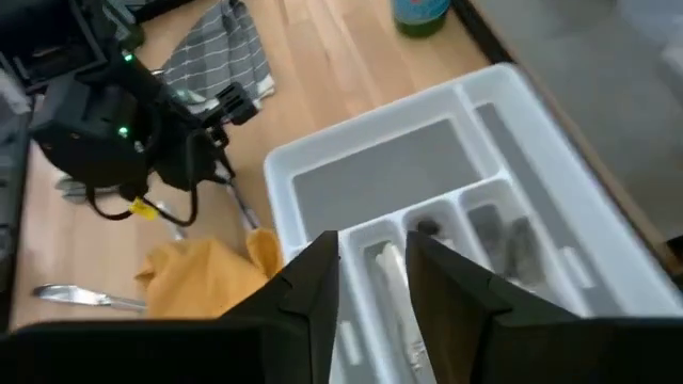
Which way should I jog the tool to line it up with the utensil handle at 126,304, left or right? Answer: Left.
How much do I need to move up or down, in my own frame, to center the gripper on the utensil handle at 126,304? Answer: 0.229m down.
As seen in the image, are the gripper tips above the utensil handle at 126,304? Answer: Yes.
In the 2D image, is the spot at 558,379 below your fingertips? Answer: Yes.
